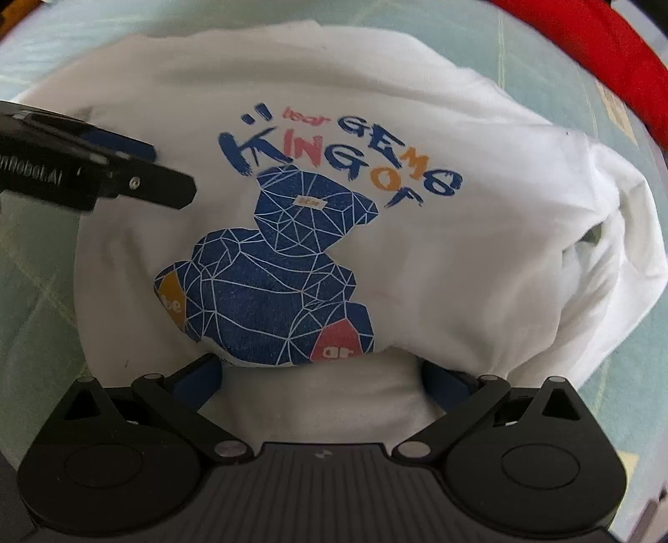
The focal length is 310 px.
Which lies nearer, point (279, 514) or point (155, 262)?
point (279, 514)

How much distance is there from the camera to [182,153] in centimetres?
16.8

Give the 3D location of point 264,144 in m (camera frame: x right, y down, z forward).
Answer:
(-0.034, -0.087, 0.174)

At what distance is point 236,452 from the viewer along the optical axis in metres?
0.059

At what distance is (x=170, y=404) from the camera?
7.7cm

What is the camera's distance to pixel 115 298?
0.480ft

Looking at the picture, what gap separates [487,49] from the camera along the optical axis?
25.1cm

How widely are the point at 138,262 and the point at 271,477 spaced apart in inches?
5.60

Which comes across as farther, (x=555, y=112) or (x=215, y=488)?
(x=555, y=112)

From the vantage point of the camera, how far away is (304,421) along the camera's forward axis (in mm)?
129

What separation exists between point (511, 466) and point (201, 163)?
0.199 metres

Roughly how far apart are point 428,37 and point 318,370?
1.136ft

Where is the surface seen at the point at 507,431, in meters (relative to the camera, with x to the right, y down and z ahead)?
(0.045, 0.034, 0.059)

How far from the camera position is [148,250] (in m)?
0.150

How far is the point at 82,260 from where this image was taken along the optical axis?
0.159 m

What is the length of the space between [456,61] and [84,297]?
375mm

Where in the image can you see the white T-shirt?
(417,259)

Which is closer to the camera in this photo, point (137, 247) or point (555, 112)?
point (137, 247)
